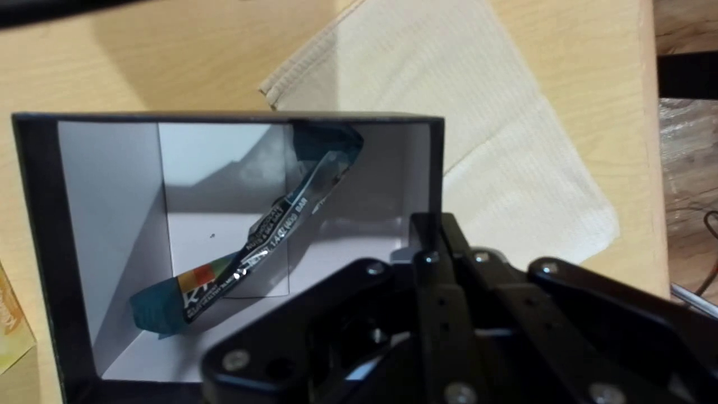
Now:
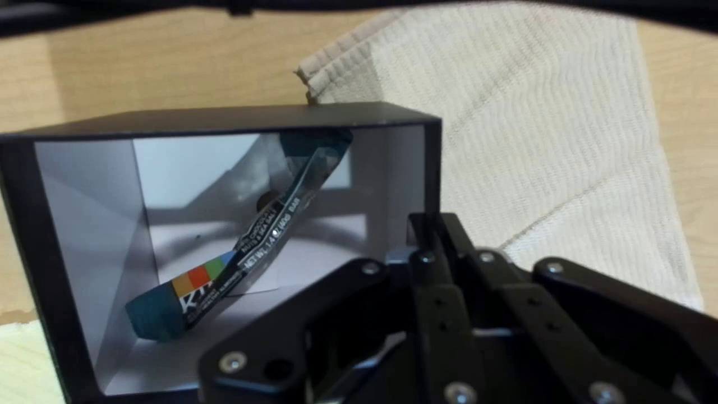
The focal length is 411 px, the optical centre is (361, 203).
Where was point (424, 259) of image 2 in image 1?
on the gripper
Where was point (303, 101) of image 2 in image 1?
[269, 108]
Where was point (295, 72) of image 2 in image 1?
[258, 90]
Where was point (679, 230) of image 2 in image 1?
[580, 158]
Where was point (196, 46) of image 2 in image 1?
[195, 87]
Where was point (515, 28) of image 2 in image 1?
[402, 33]
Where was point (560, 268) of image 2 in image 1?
on the gripper
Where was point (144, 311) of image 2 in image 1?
moved
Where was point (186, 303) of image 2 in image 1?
moved
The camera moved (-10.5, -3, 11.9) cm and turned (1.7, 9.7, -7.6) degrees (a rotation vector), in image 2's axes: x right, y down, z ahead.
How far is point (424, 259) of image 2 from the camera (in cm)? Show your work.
Match in image 1: it moves with the camera, so can't triangulate
Depth by eye ≈ 12.6 cm
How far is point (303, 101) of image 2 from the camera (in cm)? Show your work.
Match in image 1: (269, 108)
Lens distortion: small
Without the rotation = (269, 108) rotated by (-1.7, -9.7, 7.6) degrees = (207, 100)
Parallax in x = 207 - 303 = -96 px
Pixels from centre = 207 - 361 = -154 px
Depth = (focal length · move right - pixels from centre · move ahead) / parallax = (411 · (-10.5) - (-154) · 11.9) / (-96) = (-4315.5 - (-1832.6)) / (-96) = -2482.9 / (-96) = 25.9 cm
